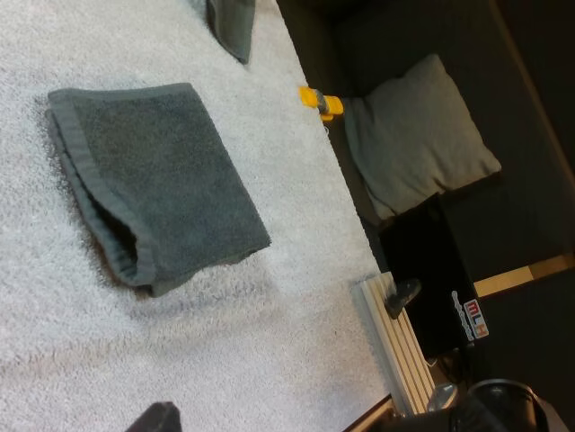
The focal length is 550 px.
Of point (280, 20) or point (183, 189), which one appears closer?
point (183, 189)

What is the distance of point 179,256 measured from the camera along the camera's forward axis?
1.288 ft

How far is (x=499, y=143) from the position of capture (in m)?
1.10

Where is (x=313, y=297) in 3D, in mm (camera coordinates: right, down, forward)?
(14, 70, 537)

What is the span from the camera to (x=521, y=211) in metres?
1.10

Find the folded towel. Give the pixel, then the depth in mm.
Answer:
[157, 180], 411 mm

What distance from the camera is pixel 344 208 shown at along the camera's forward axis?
65.3 centimetres

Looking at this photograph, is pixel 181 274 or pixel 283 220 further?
pixel 283 220

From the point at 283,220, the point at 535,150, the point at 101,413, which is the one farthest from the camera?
the point at 535,150

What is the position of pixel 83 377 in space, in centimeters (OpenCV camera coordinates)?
(-12.5, 8.8, 32.0)

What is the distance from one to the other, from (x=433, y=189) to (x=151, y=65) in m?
0.78

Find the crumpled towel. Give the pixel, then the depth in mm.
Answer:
[229,27], 566 mm

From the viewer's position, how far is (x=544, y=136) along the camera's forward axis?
1058 millimetres

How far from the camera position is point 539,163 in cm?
107.0

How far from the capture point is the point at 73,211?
13.86 inches

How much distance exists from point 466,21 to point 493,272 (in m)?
0.51

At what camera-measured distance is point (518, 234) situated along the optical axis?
1.11m

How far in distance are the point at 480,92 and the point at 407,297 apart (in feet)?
2.05

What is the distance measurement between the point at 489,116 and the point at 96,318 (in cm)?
95.3
